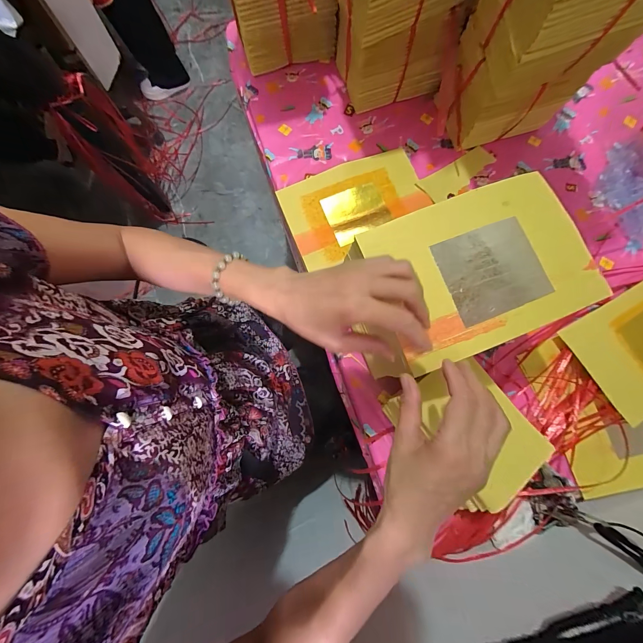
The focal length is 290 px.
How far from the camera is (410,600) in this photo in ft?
1.16

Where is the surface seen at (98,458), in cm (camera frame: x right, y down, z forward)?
(-14.7, 9.1, 19.0)

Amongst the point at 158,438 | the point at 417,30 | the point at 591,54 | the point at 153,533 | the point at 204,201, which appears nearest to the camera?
the point at 153,533

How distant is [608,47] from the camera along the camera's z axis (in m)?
0.35

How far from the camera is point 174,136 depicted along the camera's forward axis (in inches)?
53.37

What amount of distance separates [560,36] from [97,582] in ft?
2.06

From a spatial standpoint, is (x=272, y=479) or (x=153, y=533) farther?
(x=272, y=479)

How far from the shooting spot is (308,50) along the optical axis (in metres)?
0.55

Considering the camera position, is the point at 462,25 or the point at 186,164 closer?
the point at 462,25

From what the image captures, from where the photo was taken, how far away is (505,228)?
30.8 cm

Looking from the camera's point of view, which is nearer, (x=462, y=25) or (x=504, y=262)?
(x=504, y=262)

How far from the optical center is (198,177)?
52.12 inches

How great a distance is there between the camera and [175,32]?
1437 mm

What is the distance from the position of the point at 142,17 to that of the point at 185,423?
182.7 cm

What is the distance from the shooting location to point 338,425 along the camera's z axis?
3.329 feet

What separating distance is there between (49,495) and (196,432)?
5.65 inches

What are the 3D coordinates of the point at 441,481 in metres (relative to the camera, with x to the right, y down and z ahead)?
(0.091, 0.122, 0.221)

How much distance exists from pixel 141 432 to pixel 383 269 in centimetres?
23.7

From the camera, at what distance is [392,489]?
0.24 m

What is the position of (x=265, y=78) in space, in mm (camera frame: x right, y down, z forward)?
(-103, -450, 536)

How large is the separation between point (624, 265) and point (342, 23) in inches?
24.48

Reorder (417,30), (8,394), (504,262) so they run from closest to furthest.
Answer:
(8,394) < (504,262) < (417,30)

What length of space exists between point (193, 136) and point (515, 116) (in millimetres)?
1409
